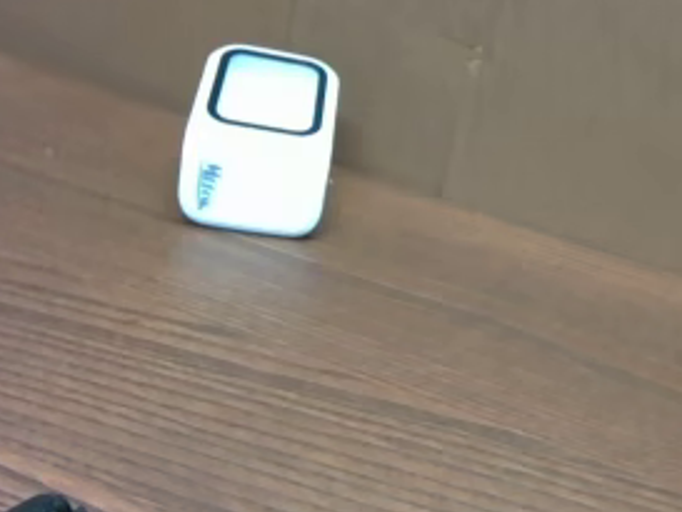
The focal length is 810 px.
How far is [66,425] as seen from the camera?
37.3 cm

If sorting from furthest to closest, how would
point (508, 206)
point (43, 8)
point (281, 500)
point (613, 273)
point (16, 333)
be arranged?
point (43, 8)
point (508, 206)
point (613, 273)
point (16, 333)
point (281, 500)

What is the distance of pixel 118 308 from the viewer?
1.491ft

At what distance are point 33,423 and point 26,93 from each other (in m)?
0.403

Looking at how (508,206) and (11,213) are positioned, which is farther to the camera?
(508,206)

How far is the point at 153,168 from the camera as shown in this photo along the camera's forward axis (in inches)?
24.13

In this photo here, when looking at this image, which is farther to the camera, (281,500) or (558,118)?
(558,118)

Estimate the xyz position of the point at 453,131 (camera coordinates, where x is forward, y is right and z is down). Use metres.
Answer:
(0.631, 0.089, -0.098)

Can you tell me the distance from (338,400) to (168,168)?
27.4 cm

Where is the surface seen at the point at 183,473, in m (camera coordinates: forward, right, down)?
(0.356, -0.062, 0.090)

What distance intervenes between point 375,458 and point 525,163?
1.038 ft

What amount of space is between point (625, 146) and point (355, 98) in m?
0.217

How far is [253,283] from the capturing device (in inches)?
19.54

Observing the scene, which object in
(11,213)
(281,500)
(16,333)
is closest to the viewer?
(281,500)

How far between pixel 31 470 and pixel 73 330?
97 millimetres

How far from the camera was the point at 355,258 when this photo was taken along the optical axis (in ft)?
1.774

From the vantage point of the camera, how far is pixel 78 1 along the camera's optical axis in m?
0.729

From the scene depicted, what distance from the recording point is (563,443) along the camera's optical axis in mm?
401

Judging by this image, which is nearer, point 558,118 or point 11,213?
point 11,213

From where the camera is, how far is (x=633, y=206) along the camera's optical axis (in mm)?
592

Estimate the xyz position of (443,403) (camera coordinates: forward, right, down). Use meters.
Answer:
(0.417, 0.054, 0.076)

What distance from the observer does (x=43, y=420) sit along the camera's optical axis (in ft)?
1.229

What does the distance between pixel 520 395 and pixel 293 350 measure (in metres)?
0.123
